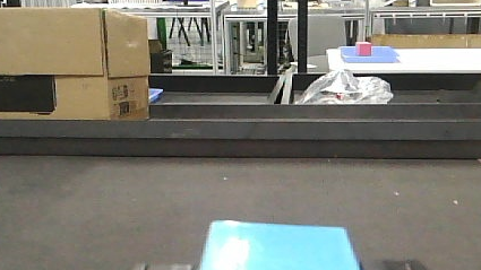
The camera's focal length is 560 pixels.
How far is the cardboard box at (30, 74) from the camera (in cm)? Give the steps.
Real size ≈ 21.1 cm
Opposite edges: (30, 8), (30, 118)
Size in the image = 118 - 8 = 110 px
Depth = focal length × real size / size in the image = 560 × 21.1 / 110 = 107.4 cm
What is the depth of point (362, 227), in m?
0.81
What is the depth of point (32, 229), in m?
0.81
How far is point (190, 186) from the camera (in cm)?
95.9
